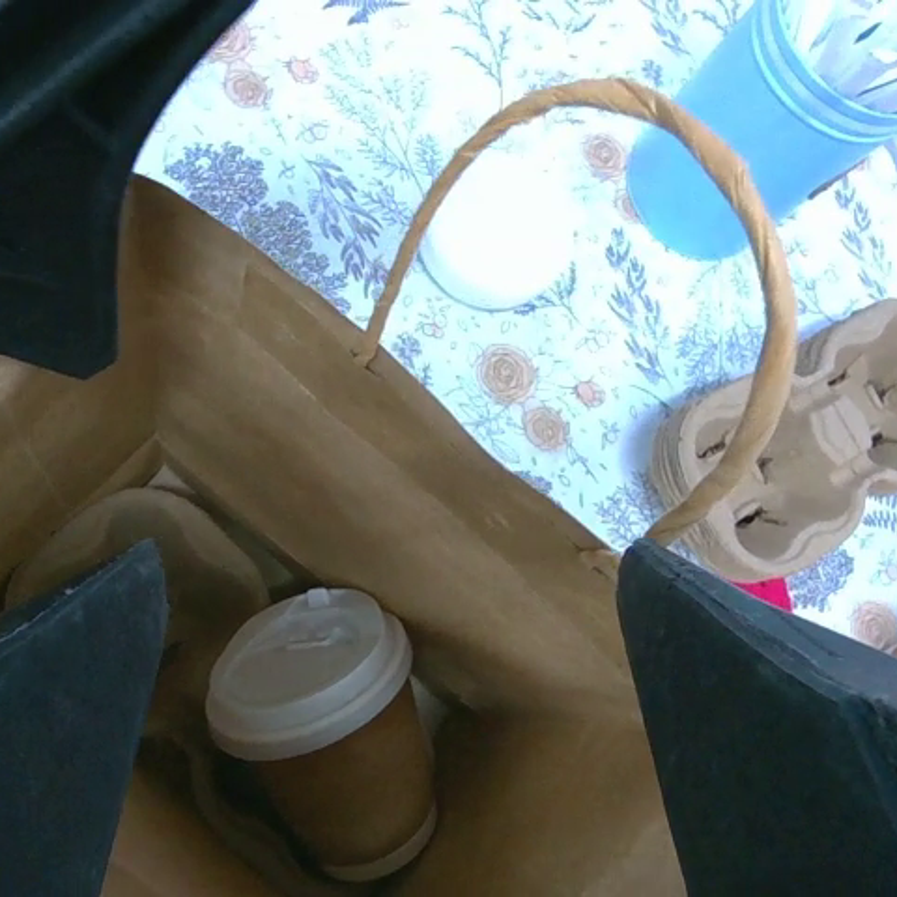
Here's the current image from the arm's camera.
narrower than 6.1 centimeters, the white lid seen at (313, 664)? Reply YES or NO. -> NO
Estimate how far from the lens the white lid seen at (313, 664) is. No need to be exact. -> The depth is 0.32 meters.
